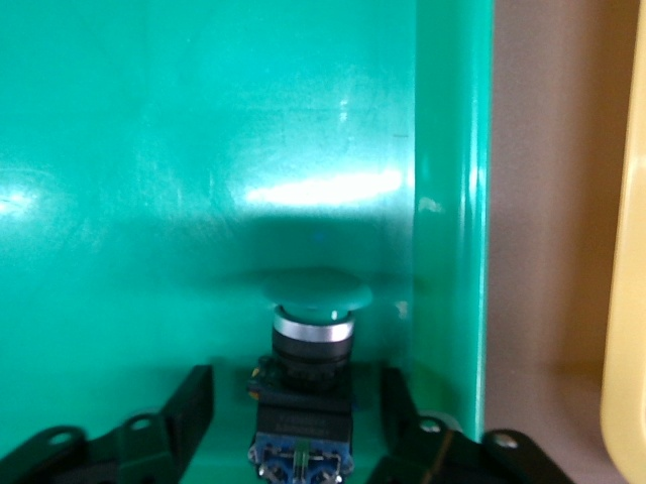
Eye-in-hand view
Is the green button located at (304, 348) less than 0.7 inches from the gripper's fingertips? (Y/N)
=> N
